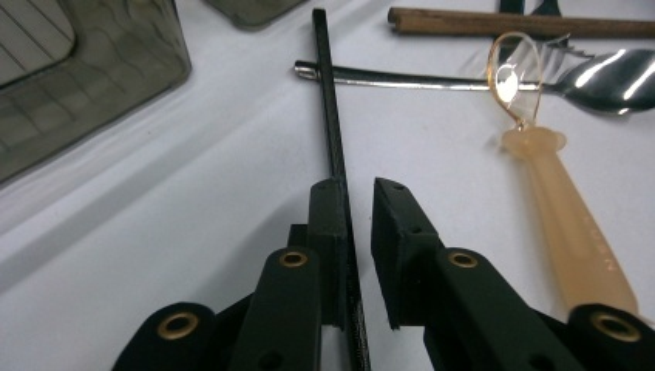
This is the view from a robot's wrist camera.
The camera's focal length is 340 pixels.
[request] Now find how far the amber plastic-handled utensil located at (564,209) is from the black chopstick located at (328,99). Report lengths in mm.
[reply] Taking depth into account, the black chopstick located at (328,99) and the amber plastic-handled utensil located at (564,209) are 99 millimeters apart.
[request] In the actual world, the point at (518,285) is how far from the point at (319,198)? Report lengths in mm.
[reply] From the point at (518,285) to the point at (319,198) it is 82 millimeters.
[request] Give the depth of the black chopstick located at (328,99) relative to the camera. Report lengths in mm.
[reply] The black chopstick located at (328,99) lies at roughly 142 millimeters from the camera.
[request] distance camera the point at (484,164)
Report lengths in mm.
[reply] Along the camera's viewing axis, the point at (484,164) is 139 millimeters out.
